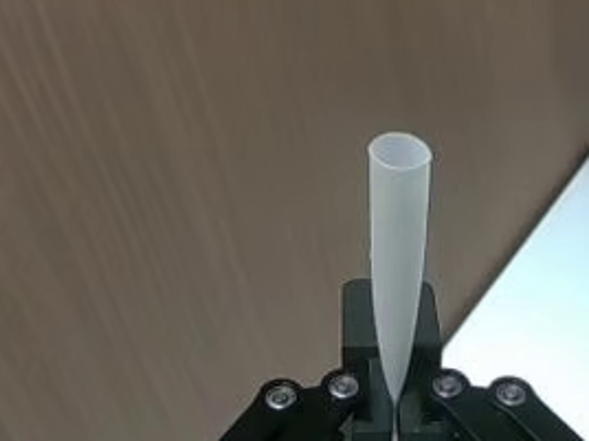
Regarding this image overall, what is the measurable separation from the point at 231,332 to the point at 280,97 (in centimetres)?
11.2

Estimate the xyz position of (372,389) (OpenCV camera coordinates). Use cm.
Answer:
(1.4, 2.9, 15.3)

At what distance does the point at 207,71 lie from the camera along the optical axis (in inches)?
14.67

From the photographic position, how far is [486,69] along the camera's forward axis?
1.826 feet

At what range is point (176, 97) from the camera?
362mm

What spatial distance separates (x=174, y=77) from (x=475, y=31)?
0.827 feet

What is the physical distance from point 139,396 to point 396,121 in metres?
0.210

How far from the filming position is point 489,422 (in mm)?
141

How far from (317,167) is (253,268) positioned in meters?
0.063

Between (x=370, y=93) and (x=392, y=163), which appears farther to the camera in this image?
(x=370, y=93)

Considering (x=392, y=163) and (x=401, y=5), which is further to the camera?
(x=401, y=5)

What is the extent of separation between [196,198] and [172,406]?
91 mm

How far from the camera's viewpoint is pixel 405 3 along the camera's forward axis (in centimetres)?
47.7

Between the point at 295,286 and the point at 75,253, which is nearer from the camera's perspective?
the point at 75,253

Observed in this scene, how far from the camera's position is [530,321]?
1.831 feet

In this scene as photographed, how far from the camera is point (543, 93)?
2.062ft

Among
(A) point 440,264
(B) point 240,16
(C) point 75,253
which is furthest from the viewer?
(A) point 440,264

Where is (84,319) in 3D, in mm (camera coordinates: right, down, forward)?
(-80, 37, 345)

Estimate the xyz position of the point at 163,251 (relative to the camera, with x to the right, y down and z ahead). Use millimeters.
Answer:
(-54, 12, 371)

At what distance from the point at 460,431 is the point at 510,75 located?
18.84 inches

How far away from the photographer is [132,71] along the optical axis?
34.2cm

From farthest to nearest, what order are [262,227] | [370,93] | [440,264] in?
[440,264], [370,93], [262,227]

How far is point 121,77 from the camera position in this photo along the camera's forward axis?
1.113 feet
